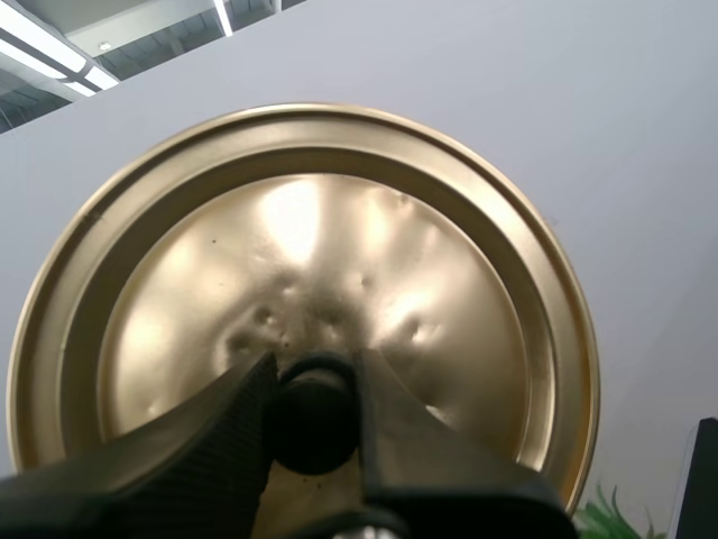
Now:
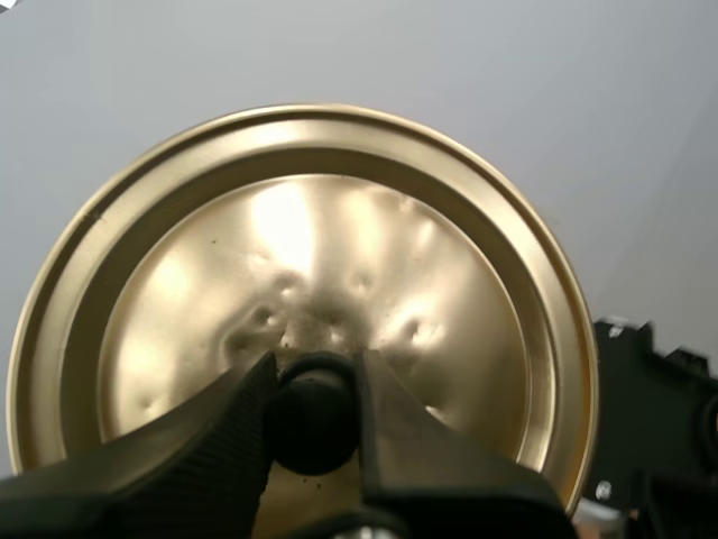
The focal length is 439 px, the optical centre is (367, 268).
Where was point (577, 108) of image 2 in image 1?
[607, 206]
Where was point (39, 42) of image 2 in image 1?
[117, 123]
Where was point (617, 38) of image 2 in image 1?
[646, 145]
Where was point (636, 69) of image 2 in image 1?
[665, 173]
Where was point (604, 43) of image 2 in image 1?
[633, 148]
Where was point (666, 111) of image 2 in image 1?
[696, 214]
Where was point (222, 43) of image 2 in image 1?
hidden
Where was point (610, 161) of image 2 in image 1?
[640, 258]
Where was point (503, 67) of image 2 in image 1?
[536, 166]
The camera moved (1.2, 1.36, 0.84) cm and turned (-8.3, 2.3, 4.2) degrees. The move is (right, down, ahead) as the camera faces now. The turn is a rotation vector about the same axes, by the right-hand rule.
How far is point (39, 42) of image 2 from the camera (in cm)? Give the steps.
Same point in image 1: (117, 123)
Lens distortion: small
Without the rotation = (117, 123) rotated by (8.3, -2.3, -4.2) degrees = (64, 65)
Shift in x = 64 - 39 = 25 px
Pixels from centre = 64 - 367 = -303 px
Depth = (focal length * move right - pixels from centre * move ahead) / shift = (439 * 1.2 - (-303) * 0.84) / 25 = (526.8 - (-254.52)) / 25 = 781.32 / 25 = 31.3 cm
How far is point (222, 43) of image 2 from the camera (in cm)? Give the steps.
Same point in image 1: hidden, so can't triangulate
Depth by eye ≈ 33.7 cm
